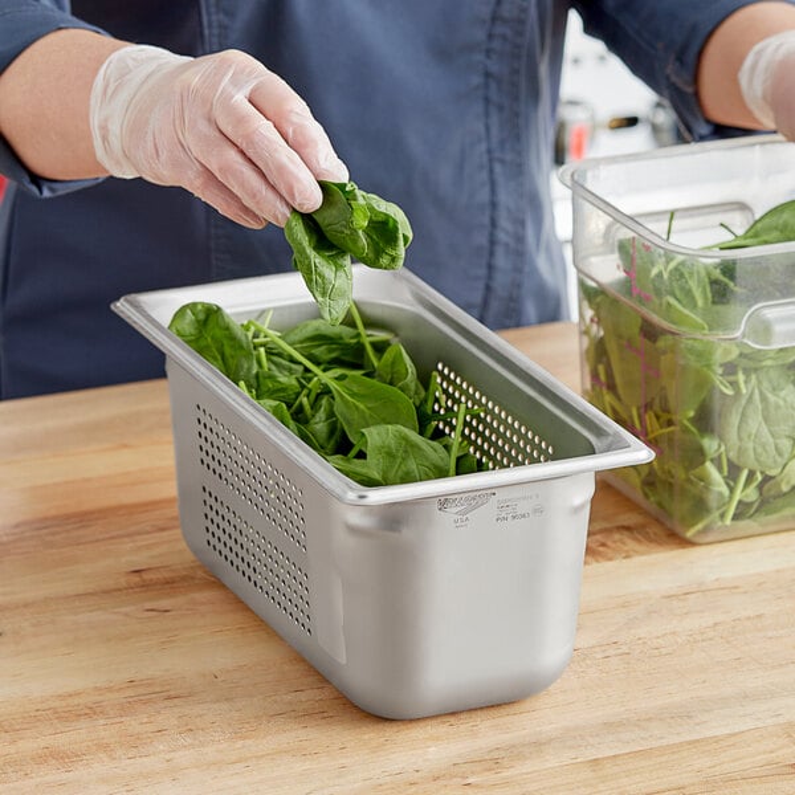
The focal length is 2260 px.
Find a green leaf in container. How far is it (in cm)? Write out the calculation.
Pixel: (216, 339)
Edge pixels: (180, 306), (255, 376)
Size in the image = sqrt((255 - 180)**2 + (376 - 306)**2) = 103 px
Actual size ~ 6.5 cm
Distance = focal length * actual size / size in the image = 2260 * 6.5 / 103 = 142.6 cm
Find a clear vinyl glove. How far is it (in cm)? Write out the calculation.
Pixel: (212, 133)
Edge pixels: (93, 85), (345, 180)
Size in the image = sqrt((345 - 93)**2 + (180 - 85)**2) = 269 px
Actual size ~ 16.0 cm
Distance = focal length * actual size / size in the image = 2260 * 16.0 / 269 = 134.4 cm
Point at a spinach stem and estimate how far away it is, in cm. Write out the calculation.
Pixel: (457, 437)
Edge pixels: (451, 476), (463, 403)
Size in the image = sqrt((463 - 451)**2 + (476 - 403)**2) = 74 px
Actual size ~ 4.5 cm
Distance = focal length * actual size / size in the image = 2260 * 4.5 / 74 = 137.4 cm
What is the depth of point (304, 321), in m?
1.525
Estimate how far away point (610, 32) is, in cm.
180.7
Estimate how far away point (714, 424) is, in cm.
142.1
